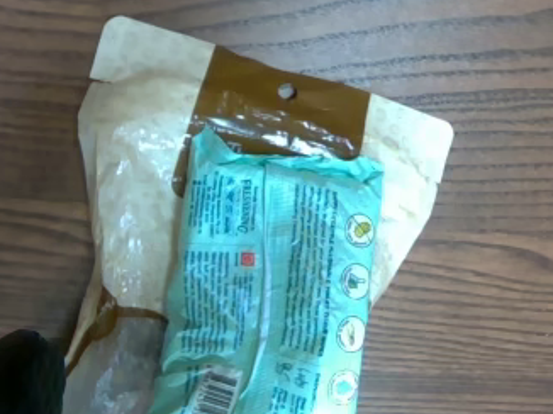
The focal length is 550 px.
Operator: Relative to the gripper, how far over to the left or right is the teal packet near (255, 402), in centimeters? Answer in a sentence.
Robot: The TCP must translate sideways to align with the teal packet near (255, 402), by 2.2 cm to the left.
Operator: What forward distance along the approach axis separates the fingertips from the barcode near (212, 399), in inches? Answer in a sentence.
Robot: In the gripper's forward direction, the gap from the tips to the barcode near (212, 399) measures 2.8 in.
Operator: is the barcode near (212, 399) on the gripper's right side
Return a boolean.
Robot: false
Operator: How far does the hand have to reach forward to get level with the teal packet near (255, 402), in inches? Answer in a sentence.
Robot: Looking down the gripper's axis, the fingertips are behind the teal packet near (255, 402) by 2.8 in.
